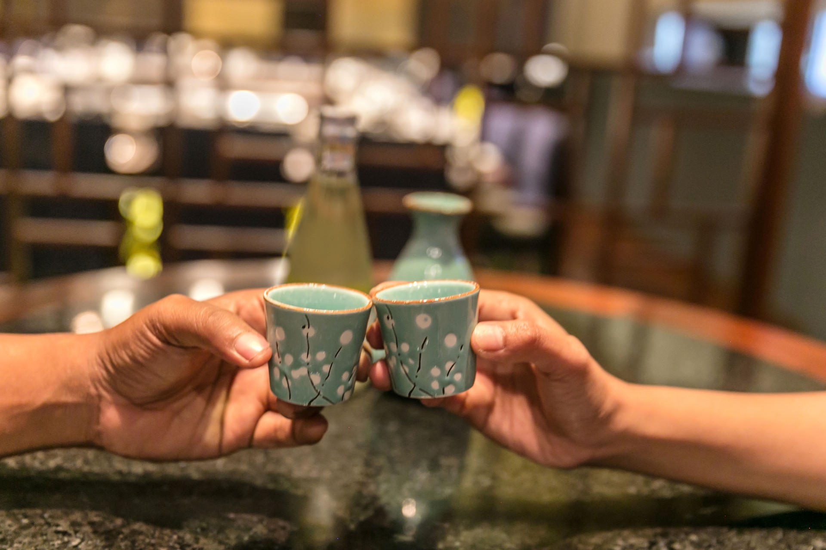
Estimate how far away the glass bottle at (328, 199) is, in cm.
85.6
